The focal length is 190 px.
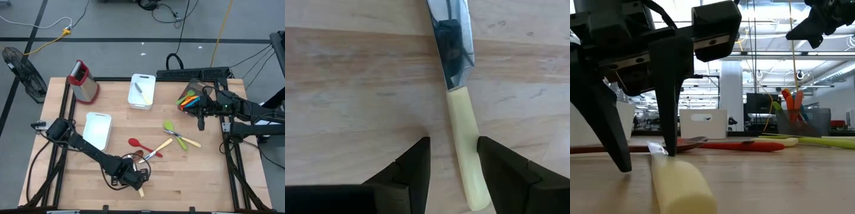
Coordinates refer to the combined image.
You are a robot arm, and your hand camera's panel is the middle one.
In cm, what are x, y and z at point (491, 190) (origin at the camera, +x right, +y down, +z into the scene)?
(2.9, 3.8, 8.6)

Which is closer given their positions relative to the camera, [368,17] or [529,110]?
[368,17]

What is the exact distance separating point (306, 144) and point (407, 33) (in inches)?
2.52

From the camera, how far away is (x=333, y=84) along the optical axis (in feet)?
0.253

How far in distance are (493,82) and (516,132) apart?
36 mm

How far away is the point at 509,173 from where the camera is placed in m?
0.069

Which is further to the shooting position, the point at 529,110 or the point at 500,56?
the point at 529,110

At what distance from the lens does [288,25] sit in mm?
67

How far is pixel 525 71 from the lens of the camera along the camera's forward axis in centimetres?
8.6

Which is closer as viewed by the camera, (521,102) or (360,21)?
(360,21)

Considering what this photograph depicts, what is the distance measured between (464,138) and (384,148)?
37 millimetres

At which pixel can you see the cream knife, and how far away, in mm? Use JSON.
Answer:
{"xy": [467, 148], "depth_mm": 91}

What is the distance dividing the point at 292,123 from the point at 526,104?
10.7cm

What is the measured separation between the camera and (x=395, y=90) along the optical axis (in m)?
0.077

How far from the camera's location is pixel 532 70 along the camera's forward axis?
8.7 centimetres

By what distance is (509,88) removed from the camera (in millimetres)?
89

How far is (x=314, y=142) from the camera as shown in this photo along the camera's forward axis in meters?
0.085

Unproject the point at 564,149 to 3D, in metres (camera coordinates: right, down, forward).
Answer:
(0.084, 0.026, 0.113)
